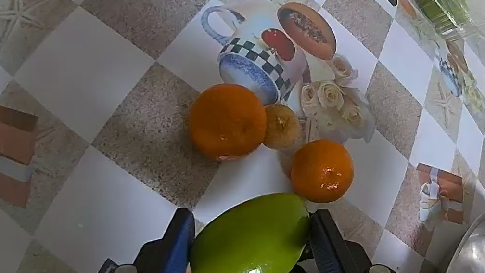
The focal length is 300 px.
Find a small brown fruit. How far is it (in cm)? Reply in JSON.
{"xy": [282, 126], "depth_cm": 15.9}
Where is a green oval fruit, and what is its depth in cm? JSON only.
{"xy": [248, 254], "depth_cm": 10.1}
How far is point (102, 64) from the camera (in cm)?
14.9
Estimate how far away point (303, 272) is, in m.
0.155
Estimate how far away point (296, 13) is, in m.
0.205
